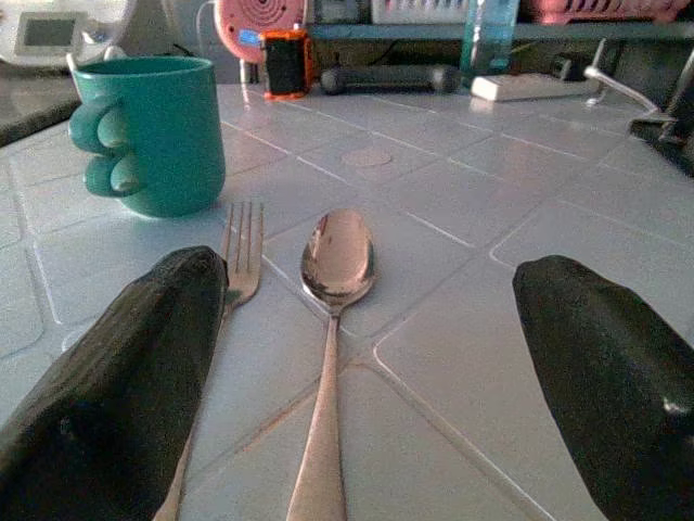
Question: Depth to point (414, 104), please. In inches, please. Leave out the unit.
Answer: 21.9

Question: What distance is there between point (3, 117) and the spoon near (331, 327) (inches)? Leave out the unit.
Answer: 21.6

